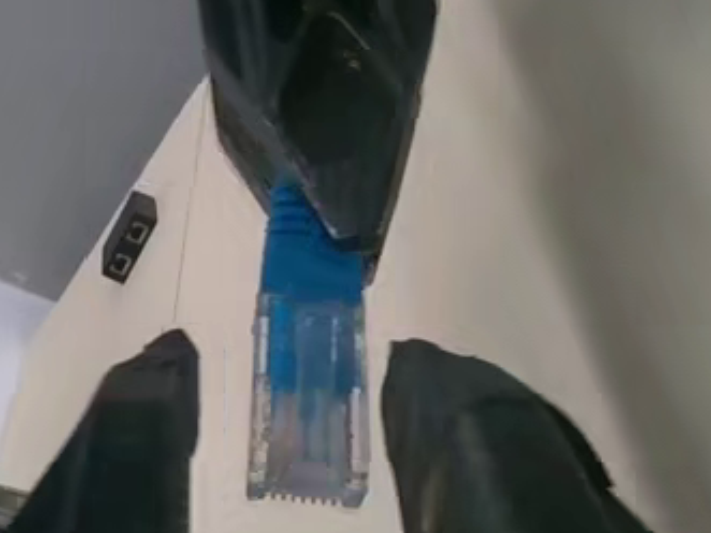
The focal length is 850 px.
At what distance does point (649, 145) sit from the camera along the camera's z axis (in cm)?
20.3

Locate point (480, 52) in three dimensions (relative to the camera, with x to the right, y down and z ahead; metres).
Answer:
(0.039, -0.068, 0.281)

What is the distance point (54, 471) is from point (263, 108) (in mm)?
46

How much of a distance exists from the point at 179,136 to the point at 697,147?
1.569ft

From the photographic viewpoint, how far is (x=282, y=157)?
97 mm

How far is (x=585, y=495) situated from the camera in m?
0.07

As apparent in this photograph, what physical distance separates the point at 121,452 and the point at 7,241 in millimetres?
815

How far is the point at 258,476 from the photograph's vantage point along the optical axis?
8.7cm

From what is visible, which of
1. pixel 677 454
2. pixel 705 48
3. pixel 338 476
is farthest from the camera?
pixel 705 48

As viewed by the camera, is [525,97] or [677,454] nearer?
[677,454]

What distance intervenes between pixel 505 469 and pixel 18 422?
2.268 ft

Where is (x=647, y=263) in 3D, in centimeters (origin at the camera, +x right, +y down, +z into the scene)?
(6.0, 0.0, 18.8)

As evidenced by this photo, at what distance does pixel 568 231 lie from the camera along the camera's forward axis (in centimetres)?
21.2

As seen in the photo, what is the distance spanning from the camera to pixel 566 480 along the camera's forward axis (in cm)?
7.6

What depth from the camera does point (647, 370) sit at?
0.18 meters

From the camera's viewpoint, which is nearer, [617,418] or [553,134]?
[617,418]

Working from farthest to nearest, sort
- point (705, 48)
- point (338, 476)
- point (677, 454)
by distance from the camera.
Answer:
1. point (705, 48)
2. point (677, 454)
3. point (338, 476)

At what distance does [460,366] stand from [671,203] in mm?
111

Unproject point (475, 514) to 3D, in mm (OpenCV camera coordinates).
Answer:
(11, 22, 77)

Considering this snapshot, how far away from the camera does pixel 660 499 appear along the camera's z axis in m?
0.16

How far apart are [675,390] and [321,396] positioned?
0.10m

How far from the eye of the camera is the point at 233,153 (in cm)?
11.5

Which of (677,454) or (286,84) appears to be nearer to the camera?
(286,84)
